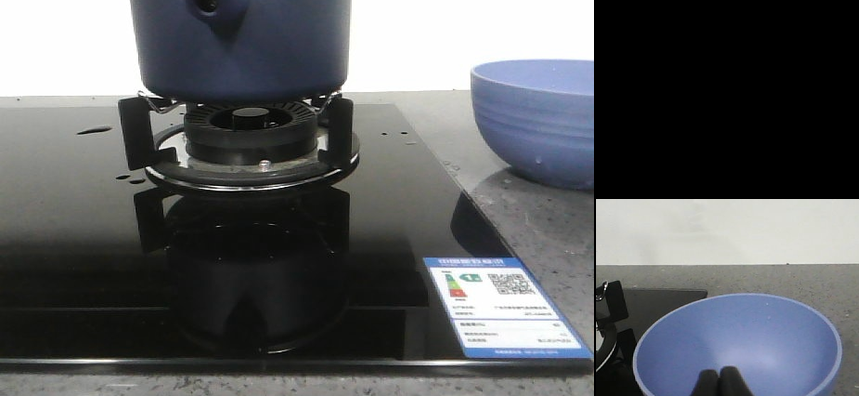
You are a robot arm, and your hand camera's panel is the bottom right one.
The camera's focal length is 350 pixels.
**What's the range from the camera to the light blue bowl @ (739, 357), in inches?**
Roughly 12.3 inches.

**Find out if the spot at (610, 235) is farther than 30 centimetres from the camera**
Yes.

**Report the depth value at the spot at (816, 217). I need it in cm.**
About 52.3 centimetres from the camera.

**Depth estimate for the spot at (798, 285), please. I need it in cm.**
Roughly 48.6 centimetres from the viewpoint.

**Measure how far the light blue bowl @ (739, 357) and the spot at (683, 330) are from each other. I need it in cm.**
It comes to 5.8 centimetres.

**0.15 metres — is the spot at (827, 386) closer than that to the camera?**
No.

